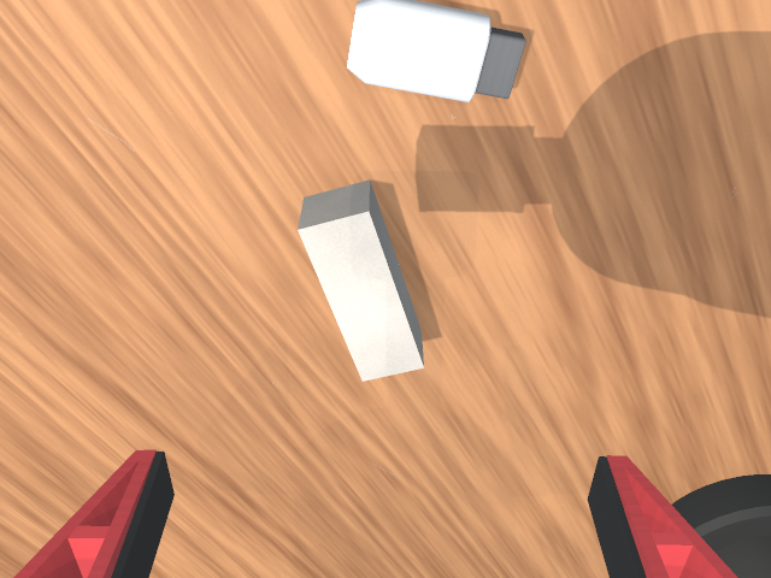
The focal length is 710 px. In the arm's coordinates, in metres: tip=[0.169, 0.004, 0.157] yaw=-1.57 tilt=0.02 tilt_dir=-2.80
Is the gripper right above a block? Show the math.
Block: at (362, 279)
Spot straight below the gripper: (382, 136)
Error right in the picture ≈ -0.007 m
Error up in the picture ≈ -0.041 m
Picture right, in the arm's axes = (cos(yaw), sin(yaw)) = (cos(-1.57), sin(-1.57)) = (0.001, -1.000)
Picture up, in the arm's axes = (-sin(yaw), cos(yaw)) = (1.000, 0.001)
Move = error right × picture right + error up × picture up = -0.007 × (0.001, -1.000) + (-0.041) × (1.000, 0.001) = (-0.041, 0.007) m
New position = tip + move = (0.169, 0.004) + (-0.041, 0.007) = (0.128, 0.011) m
Length of the move = √((-0.041)² + 0.007²) = 0.042 m
Lined up (within 0.02 m)? 0.042 ≥ 0.02, so no
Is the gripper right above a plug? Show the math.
Plug: at (433, 49)
Spot straight below the gripper: (382, 136)
Error right in the picture ≈ 0.013 m
Error up in the picture ≈ 0.032 m
Picture right, in the arm's axes = (cos(yaw), sin(yaw)) = (cos(-1.57), sin(-1.57)) = (0.001, -1.000)
Picture up, in the arm's axes = (-sin(yaw), cos(yaw)) = (1.000, 0.001)
Move = error right × picture right + error up × picture up = 0.013 × (0.001, -1.000) + 0.032 × (1.000, 0.001) = (0.032, -0.013) m
New position = tip + move = (0.169, 0.004) + (0.032, -0.013) = (0.201, -0.009) m
Length of the move = √(0.032² + (-0.013)²) = 0.035 m
Lined up (within 0.02 m)? 0.035 ≥ 0.02, so no
